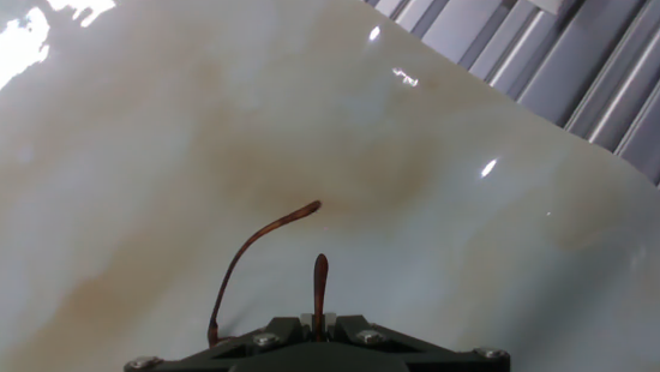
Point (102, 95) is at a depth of 0.351m.
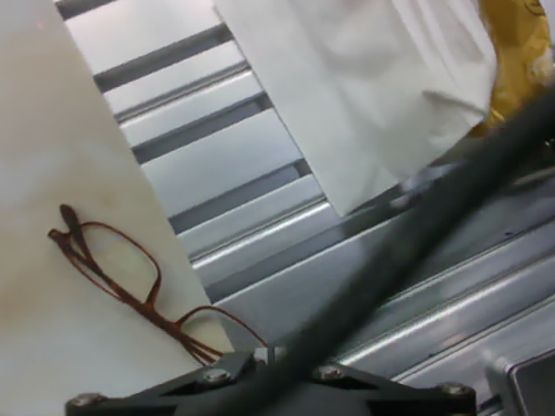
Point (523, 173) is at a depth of 0.300m.
